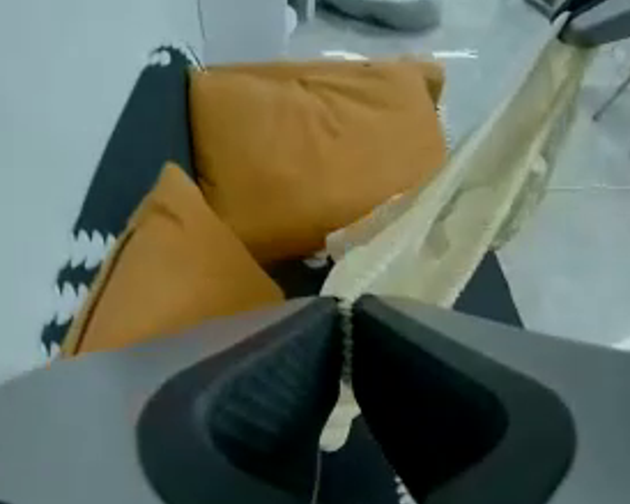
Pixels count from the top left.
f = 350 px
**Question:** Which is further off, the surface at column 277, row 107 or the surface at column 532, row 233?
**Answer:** surface at column 532, row 233

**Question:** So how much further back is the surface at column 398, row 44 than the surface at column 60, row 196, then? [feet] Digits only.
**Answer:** 4.7

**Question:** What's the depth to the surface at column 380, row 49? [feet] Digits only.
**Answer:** 5.9

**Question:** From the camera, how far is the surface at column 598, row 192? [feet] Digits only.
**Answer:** 4.4

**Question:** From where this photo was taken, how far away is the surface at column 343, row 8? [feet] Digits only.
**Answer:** 6.3

